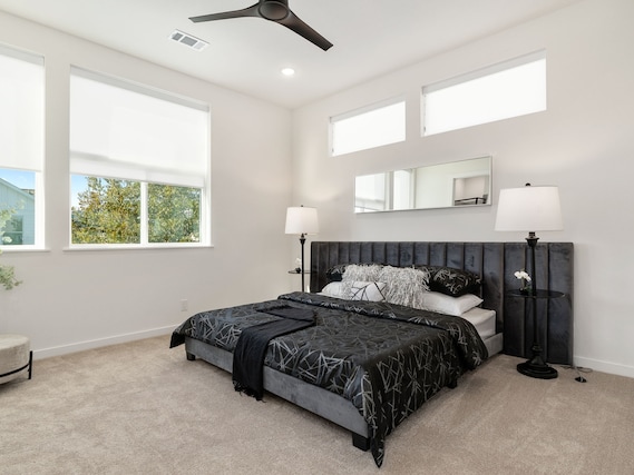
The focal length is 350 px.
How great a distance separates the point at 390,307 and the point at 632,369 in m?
1.99

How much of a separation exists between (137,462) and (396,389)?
1.44m

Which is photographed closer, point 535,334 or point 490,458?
point 490,458

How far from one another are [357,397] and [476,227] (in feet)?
8.48

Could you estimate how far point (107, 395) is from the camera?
2.54 meters

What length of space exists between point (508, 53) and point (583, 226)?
6.02ft

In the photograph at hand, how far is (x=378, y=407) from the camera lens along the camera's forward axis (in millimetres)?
1858

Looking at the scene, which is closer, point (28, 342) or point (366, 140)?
point (28, 342)

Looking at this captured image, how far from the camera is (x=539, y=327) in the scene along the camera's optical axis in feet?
10.9

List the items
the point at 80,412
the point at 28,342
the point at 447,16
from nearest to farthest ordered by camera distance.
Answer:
the point at 80,412 < the point at 28,342 < the point at 447,16

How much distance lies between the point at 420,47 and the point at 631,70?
1.83m

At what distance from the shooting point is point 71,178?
3.56 m

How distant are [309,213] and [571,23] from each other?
3.24m

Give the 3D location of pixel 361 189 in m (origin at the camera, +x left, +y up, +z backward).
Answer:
(-0.59, 0.65, -4.75)

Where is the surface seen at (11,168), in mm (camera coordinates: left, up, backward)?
(2866, 648, -3165)

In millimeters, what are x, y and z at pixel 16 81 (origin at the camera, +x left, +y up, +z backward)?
(2846, 1474, -3191)

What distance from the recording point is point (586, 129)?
318 centimetres

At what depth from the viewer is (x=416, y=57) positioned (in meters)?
4.07

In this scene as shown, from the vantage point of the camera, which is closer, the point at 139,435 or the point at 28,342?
the point at 139,435

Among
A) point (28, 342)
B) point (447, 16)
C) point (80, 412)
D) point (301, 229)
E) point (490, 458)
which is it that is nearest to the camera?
point (490, 458)

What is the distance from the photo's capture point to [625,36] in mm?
3009

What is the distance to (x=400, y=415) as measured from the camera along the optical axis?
2.05 metres

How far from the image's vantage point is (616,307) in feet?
10.0
